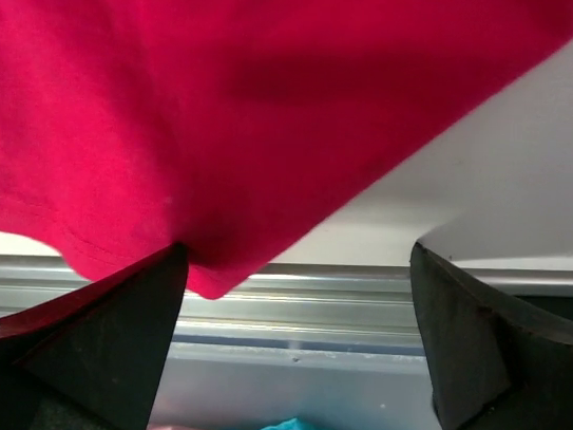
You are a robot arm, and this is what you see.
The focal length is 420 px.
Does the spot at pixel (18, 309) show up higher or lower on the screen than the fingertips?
The spot at pixel (18, 309) is lower in the shot.
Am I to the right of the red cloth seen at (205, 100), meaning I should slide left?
Yes.
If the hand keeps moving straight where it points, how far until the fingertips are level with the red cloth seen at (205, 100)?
I'd say 0.9 cm.
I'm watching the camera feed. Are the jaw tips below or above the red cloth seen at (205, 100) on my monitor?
The jaw tips appear below the red cloth seen at (205, 100) in the image.
